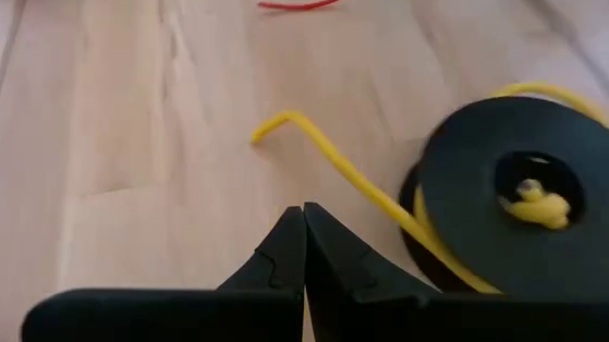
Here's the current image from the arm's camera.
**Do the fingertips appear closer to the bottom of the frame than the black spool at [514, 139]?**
Yes

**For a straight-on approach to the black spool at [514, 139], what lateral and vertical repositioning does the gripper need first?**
Right 0.069 meters / up 0.023 meters

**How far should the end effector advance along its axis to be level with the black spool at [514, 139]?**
0.014 meters

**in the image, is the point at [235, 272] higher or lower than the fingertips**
Lower

